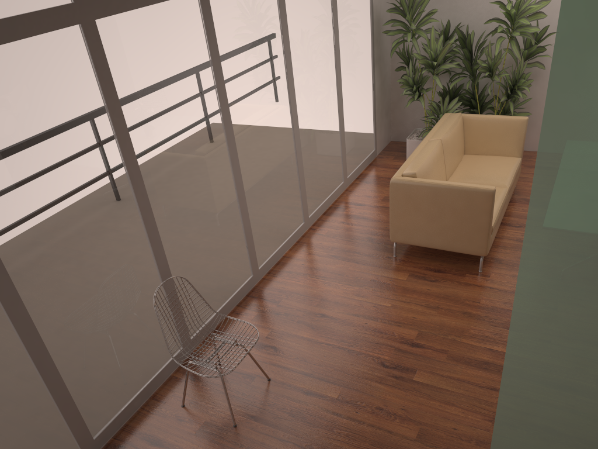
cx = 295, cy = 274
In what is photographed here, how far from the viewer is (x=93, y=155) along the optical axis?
2.90 meters

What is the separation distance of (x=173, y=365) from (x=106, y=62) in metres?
2.13

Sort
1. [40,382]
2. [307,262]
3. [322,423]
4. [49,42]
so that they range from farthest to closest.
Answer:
[307,262] > [322,423] > [40,382] > [49,42]

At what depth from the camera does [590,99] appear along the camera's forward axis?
1.63 meters

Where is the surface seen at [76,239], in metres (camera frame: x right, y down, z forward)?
(-1.23, -0.20, 2.91)

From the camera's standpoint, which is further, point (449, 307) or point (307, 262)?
point (307, 262)

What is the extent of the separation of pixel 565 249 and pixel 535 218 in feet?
0.54

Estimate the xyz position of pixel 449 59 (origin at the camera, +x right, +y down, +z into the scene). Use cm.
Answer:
(185, -258, 619)

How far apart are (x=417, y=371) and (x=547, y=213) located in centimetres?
198

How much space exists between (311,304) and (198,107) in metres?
1.83

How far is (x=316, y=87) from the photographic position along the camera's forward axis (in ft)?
16.6

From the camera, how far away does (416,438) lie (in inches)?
126

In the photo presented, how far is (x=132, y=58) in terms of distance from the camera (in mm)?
3020

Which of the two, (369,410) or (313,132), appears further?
(313,132)

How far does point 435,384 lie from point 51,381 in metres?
2.42

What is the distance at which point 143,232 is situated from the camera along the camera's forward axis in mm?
3361

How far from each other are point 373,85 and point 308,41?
5.84 feet

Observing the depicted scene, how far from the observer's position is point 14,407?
108 inches

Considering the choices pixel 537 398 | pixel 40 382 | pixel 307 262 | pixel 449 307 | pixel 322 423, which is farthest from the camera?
pixel 307 262

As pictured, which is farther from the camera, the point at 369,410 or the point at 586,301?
the point at 369,410

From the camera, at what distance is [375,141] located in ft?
22.1

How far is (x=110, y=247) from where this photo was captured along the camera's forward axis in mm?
3134

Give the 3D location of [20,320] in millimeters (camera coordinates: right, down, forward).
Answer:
(-1432, 239, 2683)
